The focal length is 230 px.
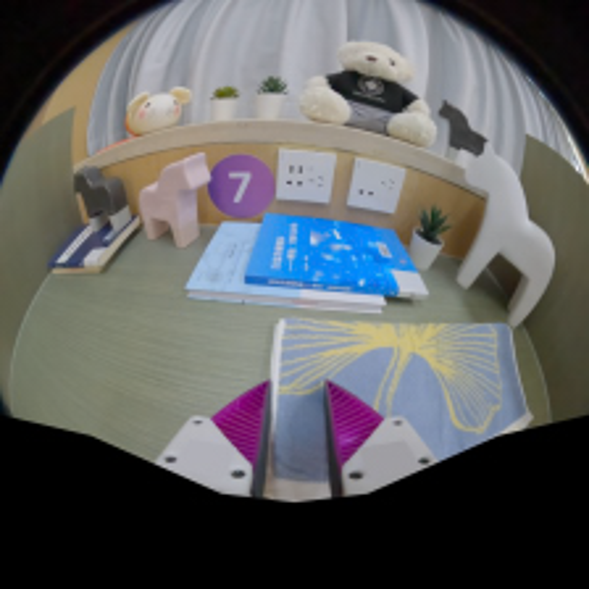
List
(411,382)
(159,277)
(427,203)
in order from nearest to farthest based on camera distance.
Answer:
1. (411,382)
2. (159,277)
3. (427,203)

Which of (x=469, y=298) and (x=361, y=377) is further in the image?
(x=469, y=298)

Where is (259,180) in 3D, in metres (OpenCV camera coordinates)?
(-0.059, -0.187, 0.343)

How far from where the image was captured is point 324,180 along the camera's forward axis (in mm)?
333

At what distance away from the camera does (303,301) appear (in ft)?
0.878

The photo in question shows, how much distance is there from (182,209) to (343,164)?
25.9 cm

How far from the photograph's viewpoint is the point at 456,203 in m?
0.334

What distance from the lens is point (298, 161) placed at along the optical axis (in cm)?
31.4

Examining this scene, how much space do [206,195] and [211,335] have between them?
261 mm

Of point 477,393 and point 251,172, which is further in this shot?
point 251,172

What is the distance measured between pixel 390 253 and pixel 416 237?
0.205ft

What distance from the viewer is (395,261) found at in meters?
0.315

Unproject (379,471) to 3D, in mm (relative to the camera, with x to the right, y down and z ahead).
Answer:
(31, 65, 60)

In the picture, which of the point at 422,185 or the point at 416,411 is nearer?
the point at 416,411

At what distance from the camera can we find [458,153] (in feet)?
1.020

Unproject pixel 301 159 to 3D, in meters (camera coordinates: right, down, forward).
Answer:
(0.009, -0.207, 0.311)

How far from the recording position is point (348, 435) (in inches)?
3.61

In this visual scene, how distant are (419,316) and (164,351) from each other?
0.317m

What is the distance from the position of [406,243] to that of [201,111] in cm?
69.7

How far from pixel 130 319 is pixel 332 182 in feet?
1.175

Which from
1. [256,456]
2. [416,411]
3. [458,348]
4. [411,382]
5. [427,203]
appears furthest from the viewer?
[427,203]

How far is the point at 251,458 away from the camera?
0.073 m

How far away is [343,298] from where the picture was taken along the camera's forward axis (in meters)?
0.268
